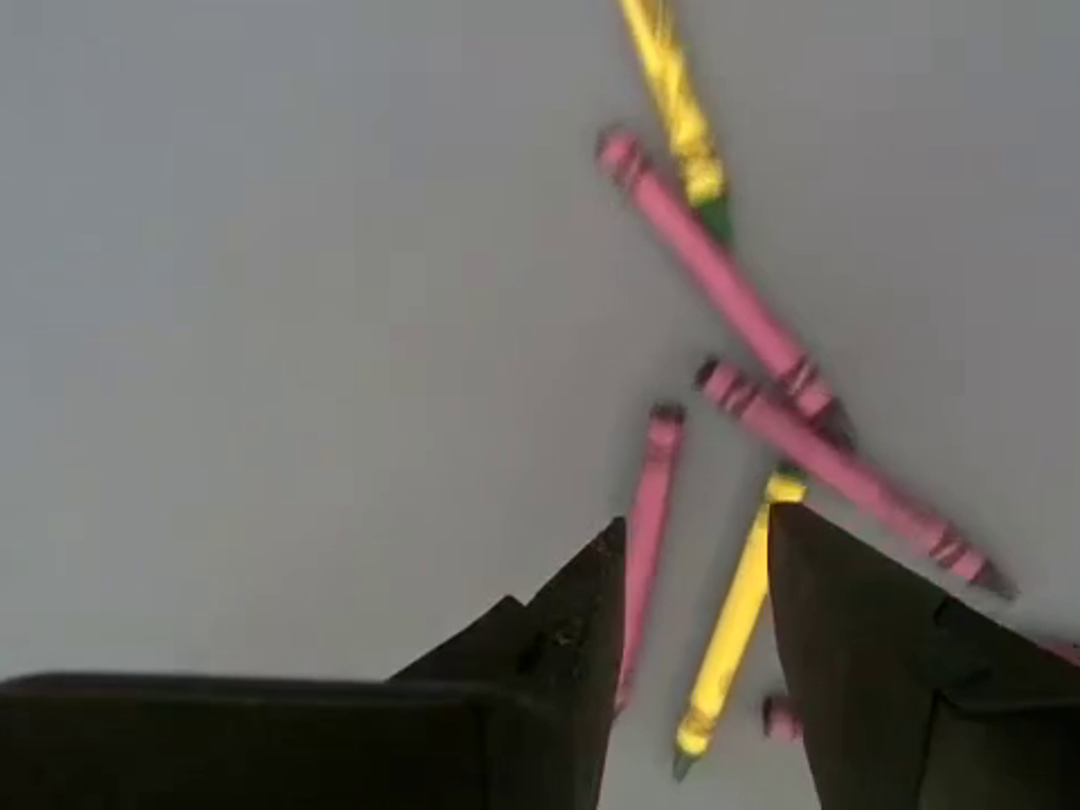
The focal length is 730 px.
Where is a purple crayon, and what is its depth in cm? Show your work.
Pixel: (723, 383)
Edge pixels: (700, 368), (1011, 595)
Apparent size = sqrt((1011 - 700)**2 + (595 - 368)**2) = 385 px
True size ~ 9.5 cm
Distance from the camera = focal length * true size / apparent size = 730 * 9.5 / 385 = 18.0 cm
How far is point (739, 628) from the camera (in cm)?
18.1
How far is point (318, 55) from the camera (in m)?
0.176
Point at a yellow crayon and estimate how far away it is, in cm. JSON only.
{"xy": [736, 617], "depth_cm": 18.1}
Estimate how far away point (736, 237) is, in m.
0.170
